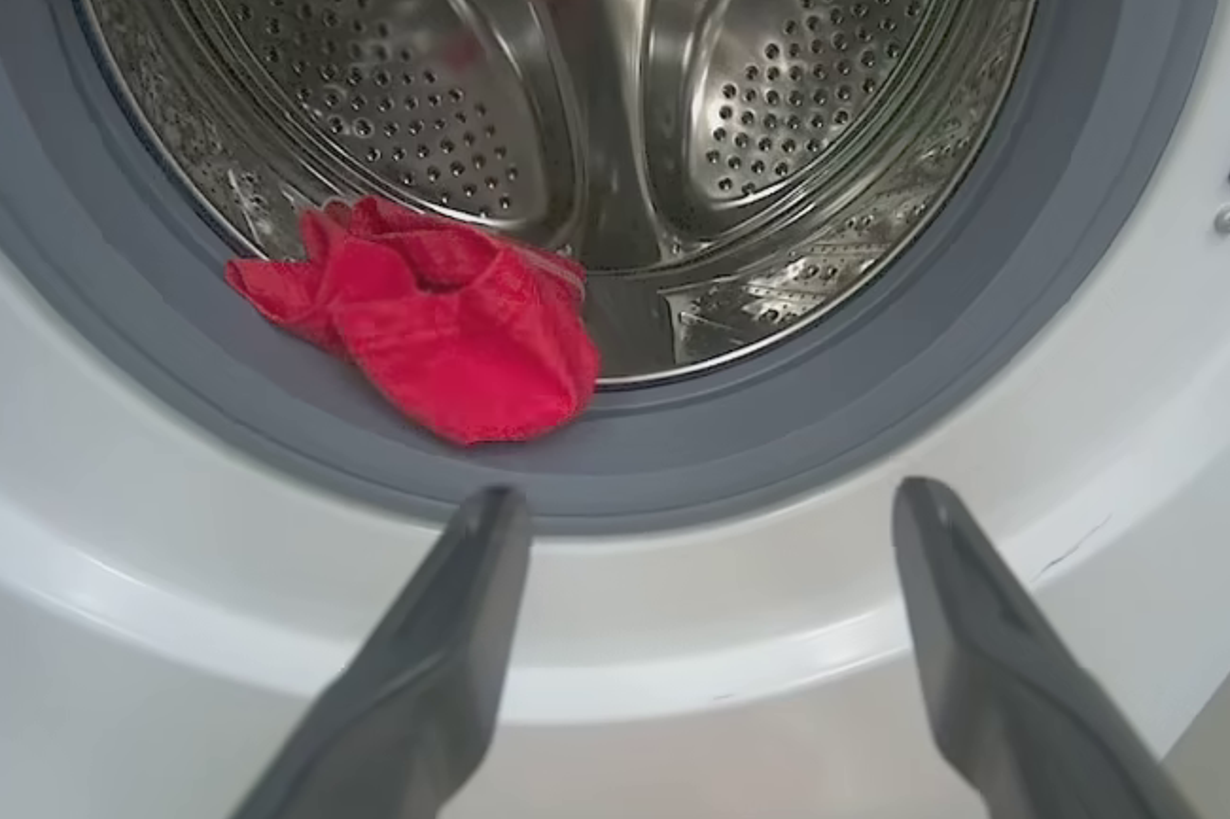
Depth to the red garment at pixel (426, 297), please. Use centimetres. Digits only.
33.6

